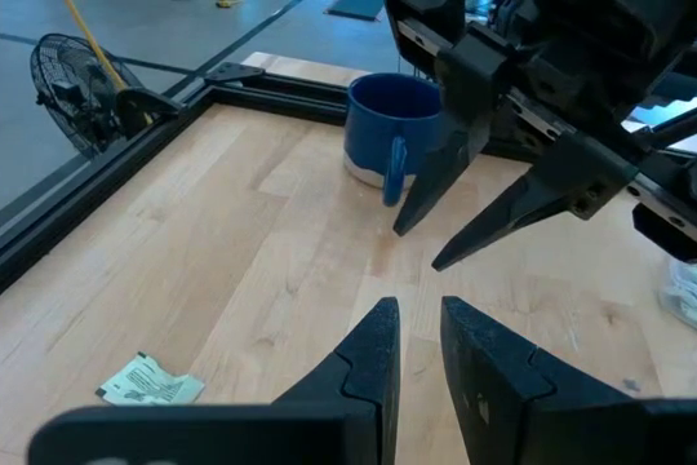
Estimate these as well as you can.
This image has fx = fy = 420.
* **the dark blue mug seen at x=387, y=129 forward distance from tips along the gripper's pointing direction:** 0.30 meters.
